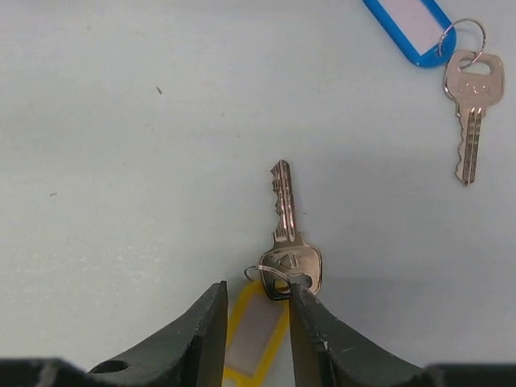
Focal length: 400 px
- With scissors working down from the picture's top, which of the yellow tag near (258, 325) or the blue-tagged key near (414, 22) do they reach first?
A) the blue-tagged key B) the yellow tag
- A)
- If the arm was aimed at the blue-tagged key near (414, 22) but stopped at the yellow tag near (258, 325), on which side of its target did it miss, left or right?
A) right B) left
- B)
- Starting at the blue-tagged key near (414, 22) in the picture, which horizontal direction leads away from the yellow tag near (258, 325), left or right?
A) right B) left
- A)
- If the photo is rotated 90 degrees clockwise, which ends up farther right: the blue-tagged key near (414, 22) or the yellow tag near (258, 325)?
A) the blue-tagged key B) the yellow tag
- A)
